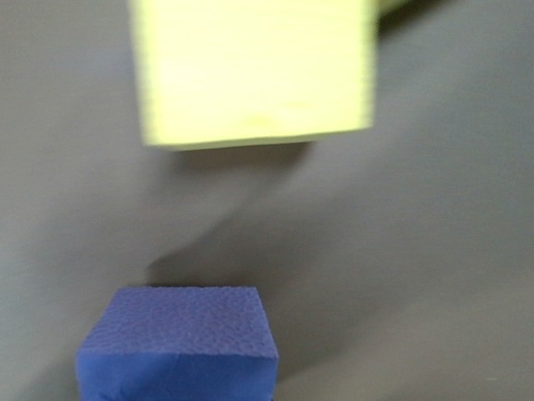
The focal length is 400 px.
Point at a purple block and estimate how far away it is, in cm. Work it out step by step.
Position in the image: (177, 362)
Opposite edges: (80, 391), (272, 391)
Size in pixels = 272 - 80 = 192 px
Real size ≈ 5.6 cm
Distance from the camera = focal length · real size / size in pixels = 400 · 5.6 / 192 = 11.7 cm
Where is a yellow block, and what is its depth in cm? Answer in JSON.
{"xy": [233, 71], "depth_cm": 10.3}
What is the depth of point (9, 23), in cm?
15.9
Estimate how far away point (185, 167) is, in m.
0.17
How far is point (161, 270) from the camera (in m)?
0.18
